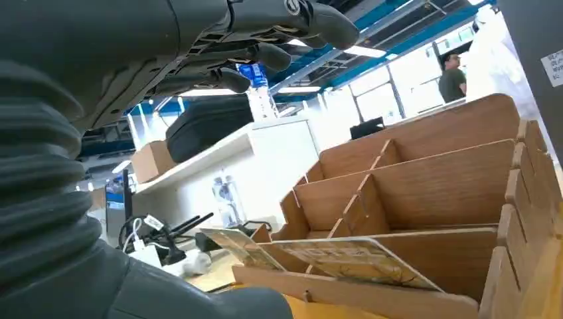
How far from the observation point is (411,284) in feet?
0.419

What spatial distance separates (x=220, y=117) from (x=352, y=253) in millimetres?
689

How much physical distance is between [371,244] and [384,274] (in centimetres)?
3.7

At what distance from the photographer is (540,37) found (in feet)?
0.864

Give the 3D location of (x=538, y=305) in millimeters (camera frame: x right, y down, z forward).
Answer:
(118, 66, 131)

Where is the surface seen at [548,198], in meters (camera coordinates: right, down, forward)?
(0.162, 0.023, 0.173)

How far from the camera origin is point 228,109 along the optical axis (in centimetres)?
77.0

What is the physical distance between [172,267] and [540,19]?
0.599 m

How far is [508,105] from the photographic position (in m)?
0.203

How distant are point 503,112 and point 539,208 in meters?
0.080

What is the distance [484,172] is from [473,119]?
0.059m

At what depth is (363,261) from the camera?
0.121m

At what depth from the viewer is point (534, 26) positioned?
10.36 inches

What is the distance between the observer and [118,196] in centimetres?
142.6

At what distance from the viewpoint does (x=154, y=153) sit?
1.048 m

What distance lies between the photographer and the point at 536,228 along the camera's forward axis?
148mm

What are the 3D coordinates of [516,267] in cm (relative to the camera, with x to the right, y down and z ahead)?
(10.1, 4.6, 12.2)

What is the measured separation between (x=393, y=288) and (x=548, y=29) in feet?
0.946
